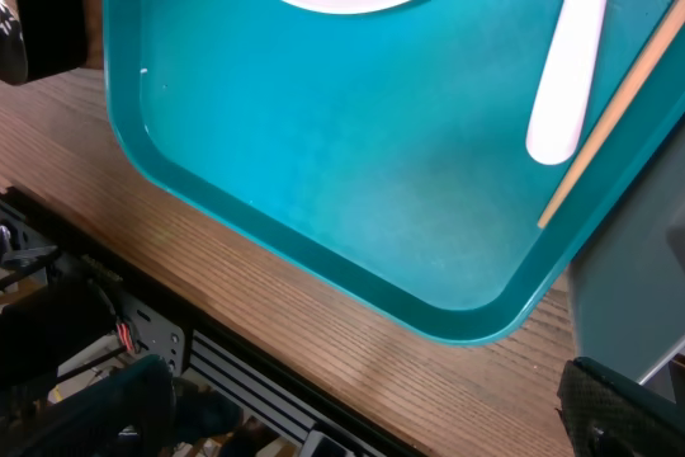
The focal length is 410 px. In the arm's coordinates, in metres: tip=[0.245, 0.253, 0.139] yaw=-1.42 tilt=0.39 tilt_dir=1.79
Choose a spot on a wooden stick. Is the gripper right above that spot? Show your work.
Wooden stick: pixel (667, 24)
Where the gripper would land: (472, 181)
Offset right in the image ~ 0.067 m
Offset up in the image ~ 0.074 m
Image right, in the arm's axes = (cos(yaw), sin(yaw)) = (cos(-1.42), sin(-1.42)) = (0.150, -0.989)
Image up, in the arm's axes = (-sin(yaw), cos(yaw)) = (0.989, 0.150)
Move = offset right * image right + offset up * image up = 0.067 * (0.150, -0.989) + 0.074 * (0.989, 0.150) = (0.083, -0.055) m
Target = tip + move = (0.245, 0.253) + (0.083, -0.055) = (0.328, 0.198) m
Distance to move = sqrt(0.083**2 + (-0.055)**2) = 0.100 m
Lined up (within 0.02 m)? 0.100 >= 0.02, so no
